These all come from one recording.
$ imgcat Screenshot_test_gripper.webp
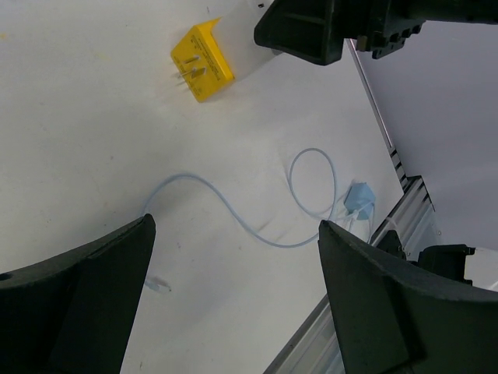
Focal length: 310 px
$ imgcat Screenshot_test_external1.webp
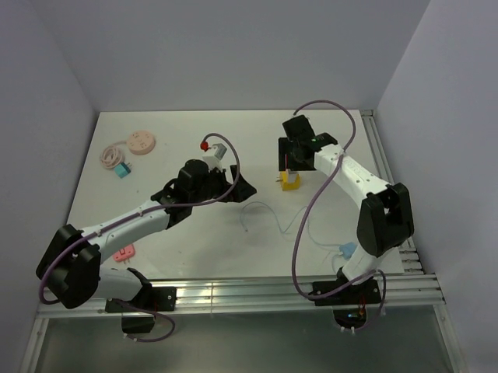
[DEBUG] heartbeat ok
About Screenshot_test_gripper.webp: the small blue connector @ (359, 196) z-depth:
471 mm.
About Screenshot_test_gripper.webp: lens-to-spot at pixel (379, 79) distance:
621 mm.
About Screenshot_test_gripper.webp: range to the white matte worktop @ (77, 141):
257 mm.
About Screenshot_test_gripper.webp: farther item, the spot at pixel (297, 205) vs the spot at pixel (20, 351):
The spot at pixel (297, 205).
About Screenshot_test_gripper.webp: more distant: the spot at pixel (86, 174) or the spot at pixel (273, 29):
The spot at pixel (86, 174).
